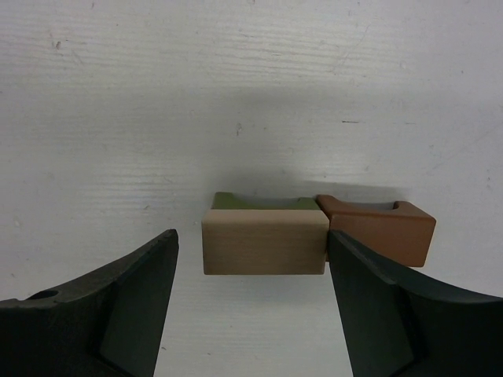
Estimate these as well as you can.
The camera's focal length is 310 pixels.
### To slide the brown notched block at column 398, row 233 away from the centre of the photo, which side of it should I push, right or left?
left

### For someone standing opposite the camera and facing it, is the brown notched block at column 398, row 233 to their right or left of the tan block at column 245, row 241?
left

